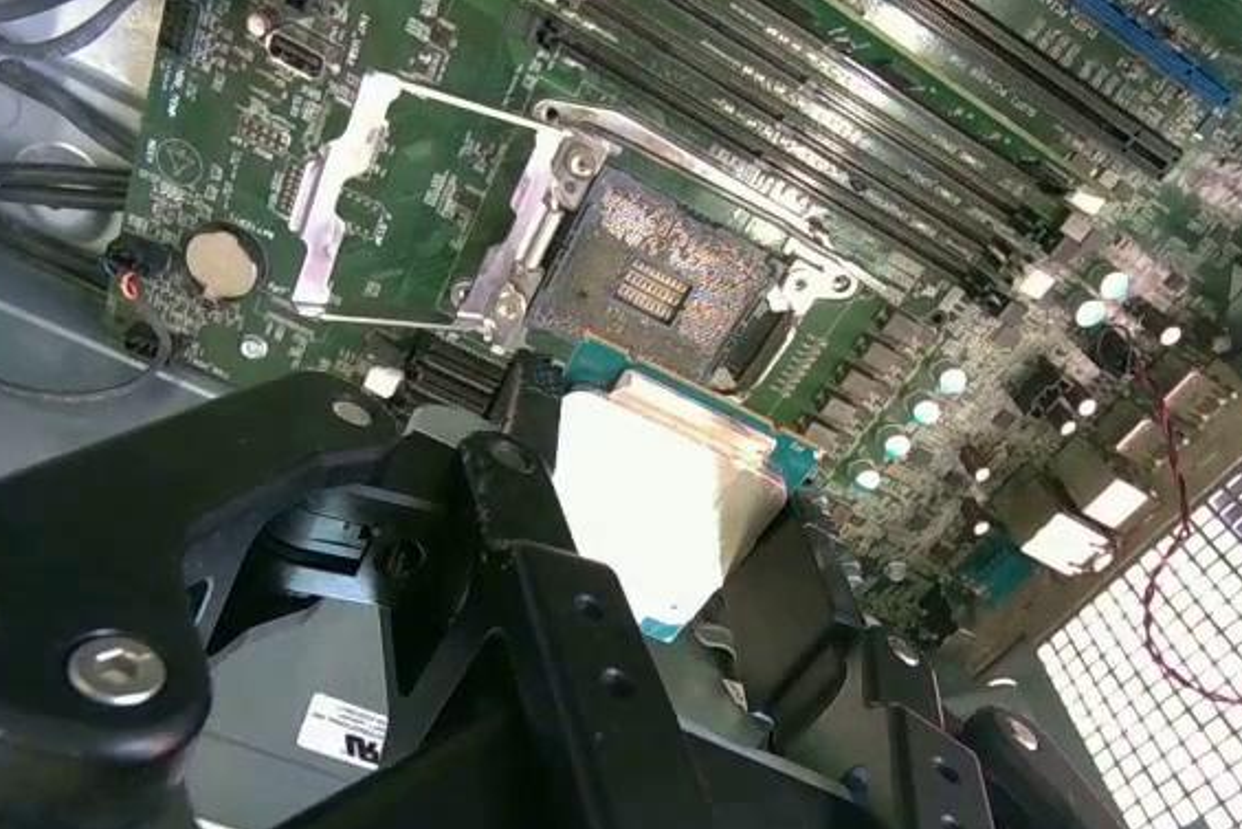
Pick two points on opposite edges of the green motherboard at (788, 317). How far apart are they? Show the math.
True size ≈ 31.8 cm
Edges: (163, 317), (1223, 317)
Apparent size = 1223 - 163 = 1060 px
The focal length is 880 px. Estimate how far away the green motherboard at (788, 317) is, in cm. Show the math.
Distance from the camera = focal length · true size / apparent size = 880 · 31.8 / 1060 = 26.4 cm
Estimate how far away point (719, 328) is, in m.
0.260
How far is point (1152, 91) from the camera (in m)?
0.221
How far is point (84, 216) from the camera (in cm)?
26.3
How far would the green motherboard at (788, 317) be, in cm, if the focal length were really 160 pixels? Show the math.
Distance from the camera = focal length · true size / apparent size = 160 · 31.8 / 1060 = 4.8 cm
